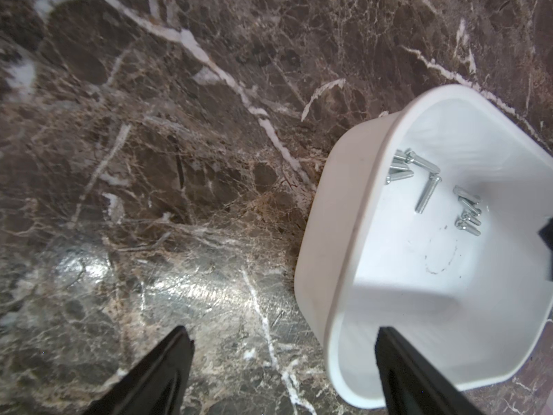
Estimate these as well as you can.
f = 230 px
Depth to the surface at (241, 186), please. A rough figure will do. roughly 14 cm
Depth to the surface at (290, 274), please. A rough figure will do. roughly 17 cm
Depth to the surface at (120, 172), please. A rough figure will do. roughly 12 cm
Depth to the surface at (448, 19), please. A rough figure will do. roughly 18 cm
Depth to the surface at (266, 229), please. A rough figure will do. roughly 15 cm
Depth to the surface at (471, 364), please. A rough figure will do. roughly 18 cm
